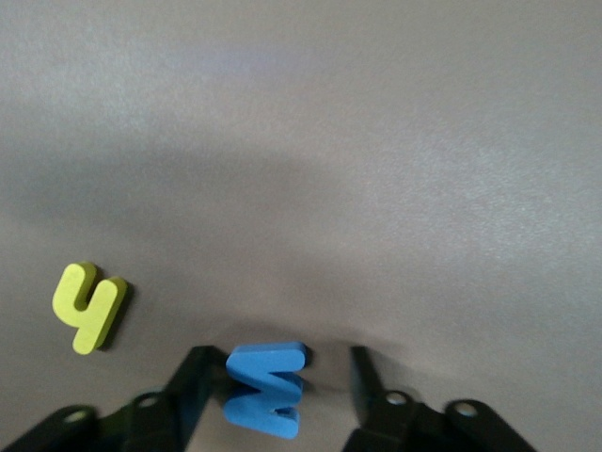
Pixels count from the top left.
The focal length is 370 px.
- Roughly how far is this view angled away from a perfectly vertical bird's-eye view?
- 5°
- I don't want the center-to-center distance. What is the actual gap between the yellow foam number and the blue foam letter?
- 5 cm
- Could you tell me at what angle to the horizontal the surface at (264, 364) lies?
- 3°
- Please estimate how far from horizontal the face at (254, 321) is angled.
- 0°
